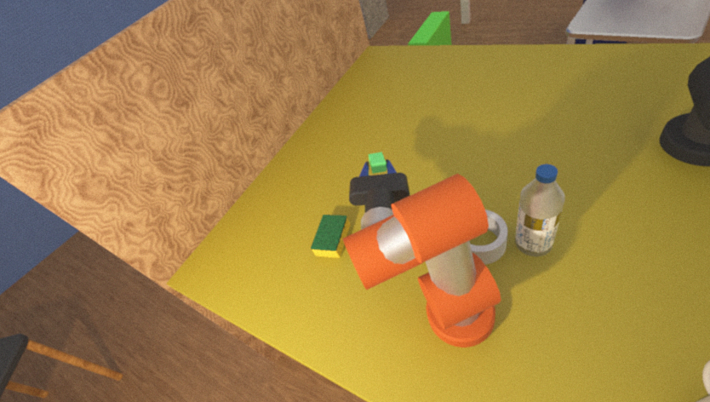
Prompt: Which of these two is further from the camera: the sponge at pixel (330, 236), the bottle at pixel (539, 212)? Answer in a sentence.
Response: Between the sponge at pixel (330, 236) and the bottle at pixel (539, 212), the greater distance from the camera belongs to the sponge.

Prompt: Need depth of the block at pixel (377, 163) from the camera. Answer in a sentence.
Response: Measured from the camera, the block at pixel (377, 163) is 758 mm away.

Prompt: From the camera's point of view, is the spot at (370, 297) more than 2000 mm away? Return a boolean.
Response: false

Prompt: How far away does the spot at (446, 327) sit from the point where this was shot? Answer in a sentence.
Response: The camera depth at the spot at (446, 327) is 538 mm.

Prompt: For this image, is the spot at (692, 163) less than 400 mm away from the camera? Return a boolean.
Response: false

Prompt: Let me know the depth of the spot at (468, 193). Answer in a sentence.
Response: The range from the camera to the spot at (468, 193) is 439 mm.

